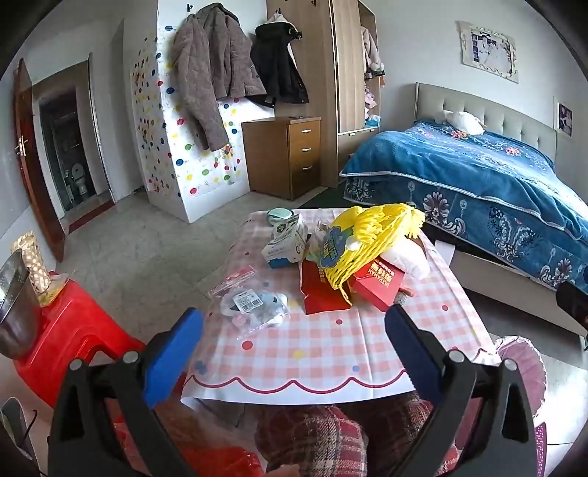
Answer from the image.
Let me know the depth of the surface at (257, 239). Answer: Around 0.51 m.
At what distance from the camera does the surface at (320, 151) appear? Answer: 1.67 m or so.
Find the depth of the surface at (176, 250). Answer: That's 1.23 m.
